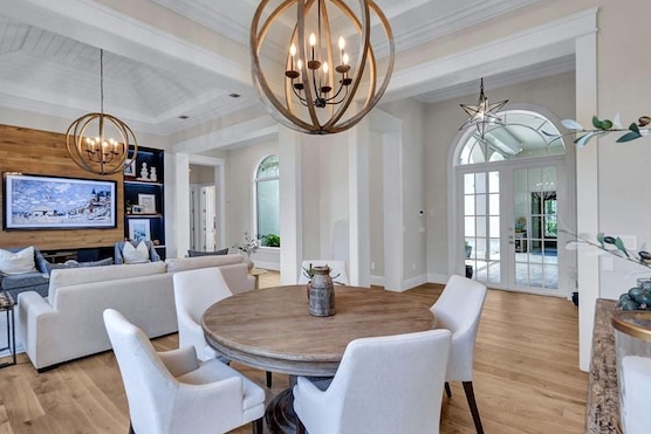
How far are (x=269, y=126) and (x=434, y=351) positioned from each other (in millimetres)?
4306

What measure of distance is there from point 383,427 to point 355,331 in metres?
0.44

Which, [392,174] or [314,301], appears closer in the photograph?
[314,301]

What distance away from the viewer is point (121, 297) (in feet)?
10.1

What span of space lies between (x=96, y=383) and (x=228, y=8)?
10.7 feet

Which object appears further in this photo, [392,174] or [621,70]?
[392,174]

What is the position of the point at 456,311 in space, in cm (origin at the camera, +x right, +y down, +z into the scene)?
(82, 61, 223)

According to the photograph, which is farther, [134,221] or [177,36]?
[134,221]

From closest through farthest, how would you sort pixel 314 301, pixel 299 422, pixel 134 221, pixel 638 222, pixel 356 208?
pixel 299 422
pixel 314 301
pixel 638 222
pixel 356 208
pixel 134 221

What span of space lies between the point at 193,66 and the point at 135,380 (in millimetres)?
2673

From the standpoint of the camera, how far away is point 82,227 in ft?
19.3

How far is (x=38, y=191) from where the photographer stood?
17.5ft

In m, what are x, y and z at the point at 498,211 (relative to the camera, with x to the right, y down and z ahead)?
(2.82, -0.09, 5.85)

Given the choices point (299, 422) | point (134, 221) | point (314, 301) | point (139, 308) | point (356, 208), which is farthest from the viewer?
point (134, 221)

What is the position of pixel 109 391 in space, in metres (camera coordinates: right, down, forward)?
(-1.58, 1.27, 2.40)

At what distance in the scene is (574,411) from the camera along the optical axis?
90.3 inches

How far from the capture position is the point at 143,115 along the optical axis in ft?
20.3

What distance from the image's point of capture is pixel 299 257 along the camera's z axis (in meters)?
4.36

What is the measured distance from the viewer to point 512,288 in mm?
5707

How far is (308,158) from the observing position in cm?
462

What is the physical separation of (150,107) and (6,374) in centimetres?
483

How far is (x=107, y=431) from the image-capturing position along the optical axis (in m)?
1.96

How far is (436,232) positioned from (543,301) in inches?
76.1
